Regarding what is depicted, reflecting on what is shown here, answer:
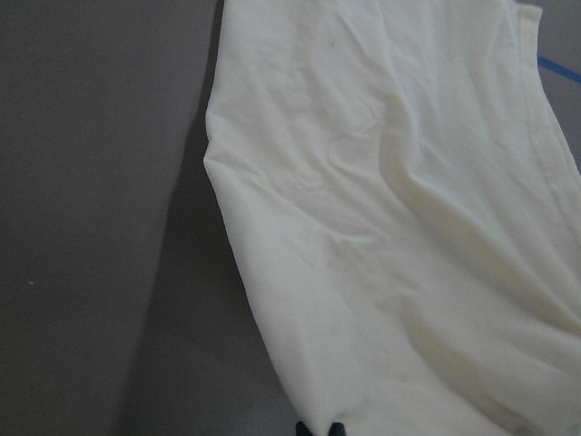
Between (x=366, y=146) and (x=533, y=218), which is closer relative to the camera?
(x=366, y=146)

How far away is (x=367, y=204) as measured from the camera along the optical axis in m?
0.304

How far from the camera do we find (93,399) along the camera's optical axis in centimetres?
24.0

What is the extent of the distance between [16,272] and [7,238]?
2.0 cm

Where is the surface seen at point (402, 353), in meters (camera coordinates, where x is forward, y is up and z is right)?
(0.292, -0.092, 0.077)

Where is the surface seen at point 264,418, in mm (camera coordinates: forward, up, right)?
(272, -127, -17)

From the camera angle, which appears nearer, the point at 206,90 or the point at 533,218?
the point at 206,90

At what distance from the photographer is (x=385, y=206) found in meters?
0.308

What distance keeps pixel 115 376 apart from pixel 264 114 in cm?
18.7

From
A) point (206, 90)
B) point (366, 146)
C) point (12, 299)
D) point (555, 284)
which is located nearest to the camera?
point (12, 299)

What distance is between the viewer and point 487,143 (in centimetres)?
35.2

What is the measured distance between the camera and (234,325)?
0.892ft

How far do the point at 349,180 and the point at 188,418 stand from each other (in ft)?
0.611

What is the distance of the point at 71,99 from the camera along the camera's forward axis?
25.5cm

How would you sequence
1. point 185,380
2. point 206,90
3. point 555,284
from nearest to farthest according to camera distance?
point 185,380 < point 206,90 < point 555,284

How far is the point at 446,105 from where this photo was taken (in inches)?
13.63

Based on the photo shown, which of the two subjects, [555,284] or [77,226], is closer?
[77,226]

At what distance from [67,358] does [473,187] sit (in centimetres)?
31.1

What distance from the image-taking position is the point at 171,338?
0.258 metres

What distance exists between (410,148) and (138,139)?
194 millimetres

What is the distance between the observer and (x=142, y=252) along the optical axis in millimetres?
259

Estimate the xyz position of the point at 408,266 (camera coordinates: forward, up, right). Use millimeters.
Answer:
(307, -34, 86)

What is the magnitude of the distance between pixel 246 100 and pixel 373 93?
0.098 m
